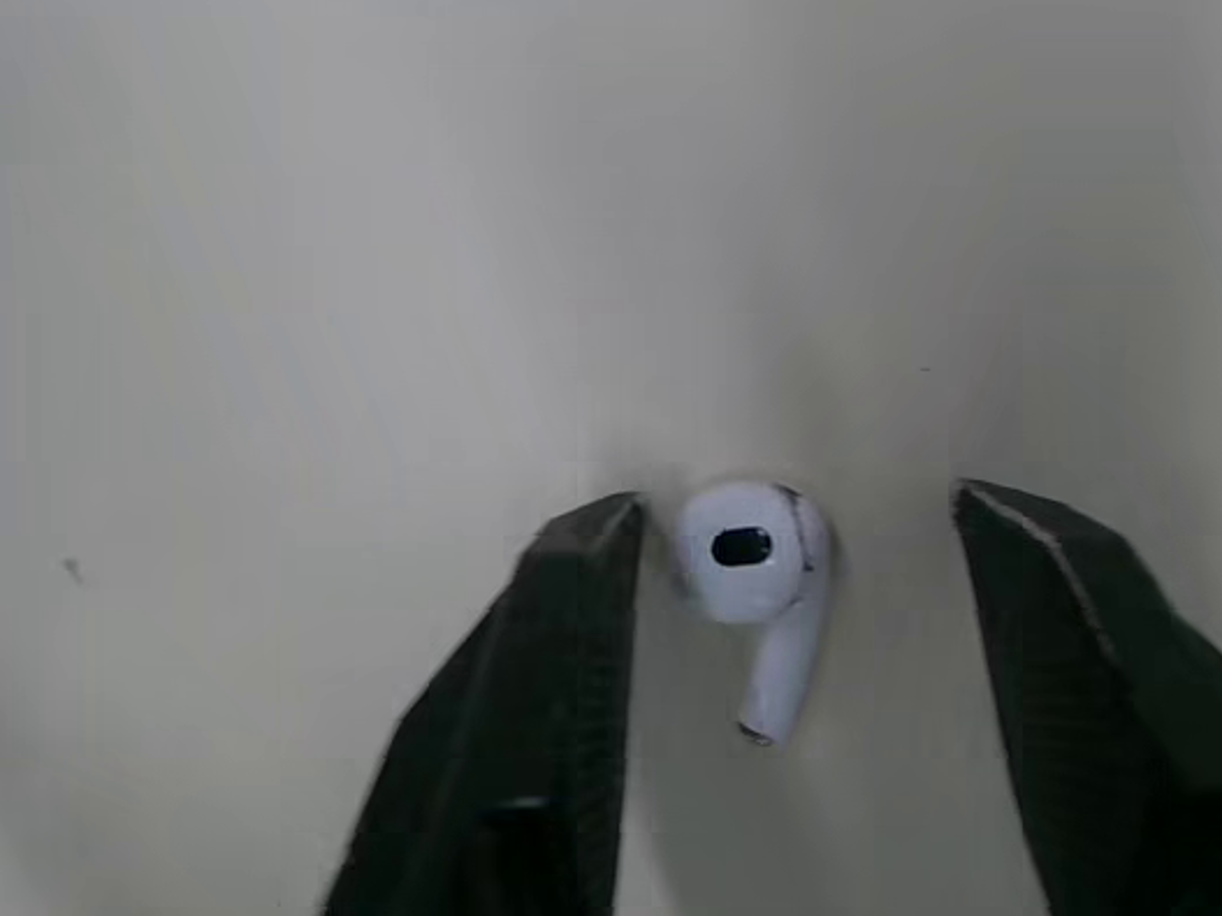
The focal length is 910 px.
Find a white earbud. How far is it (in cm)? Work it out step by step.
Pixel: (754, 539)
Endpoints: (732, 483), (806, 691)
Span in pixels = √((806 − 732)² + (691 − 483)²) = 221 px
Real span ≈ 2.6 cm
Distance = focal length × real span ÷ span in pixels = 910 × 2.6 ÷ 221 = 10.7 cm
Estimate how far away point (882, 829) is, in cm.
10.6
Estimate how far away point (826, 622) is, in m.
0.103
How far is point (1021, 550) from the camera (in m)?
0.088
